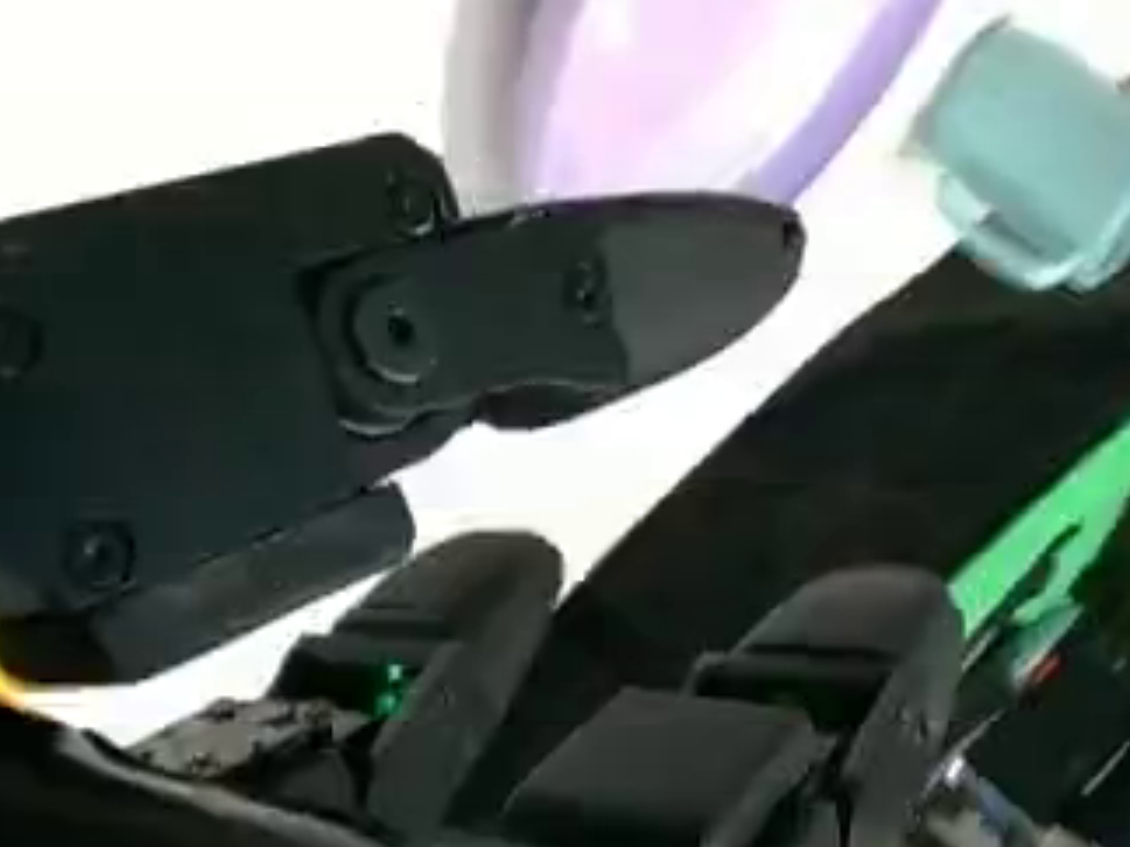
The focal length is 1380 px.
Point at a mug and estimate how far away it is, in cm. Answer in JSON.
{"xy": [1065, 162], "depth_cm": 54.9}
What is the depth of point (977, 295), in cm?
106.5
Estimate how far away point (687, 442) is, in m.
0.620
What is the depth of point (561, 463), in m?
0.519
